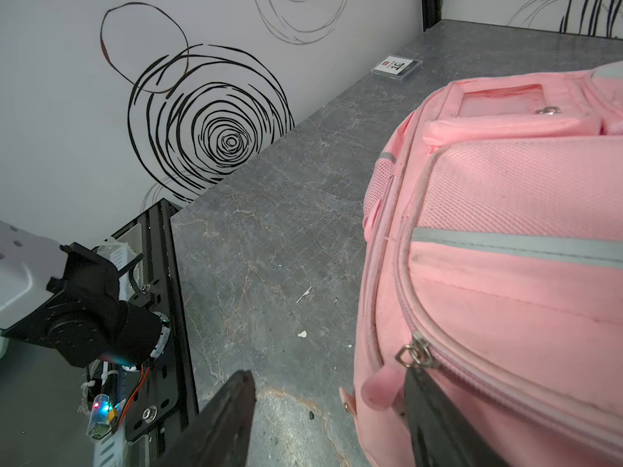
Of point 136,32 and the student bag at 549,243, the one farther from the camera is point 136,32.
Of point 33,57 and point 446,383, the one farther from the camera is point 33,57.
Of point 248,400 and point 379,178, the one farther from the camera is point 379,178.
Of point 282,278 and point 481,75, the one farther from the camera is point 481,75.
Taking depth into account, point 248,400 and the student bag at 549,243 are 13 cm apart.
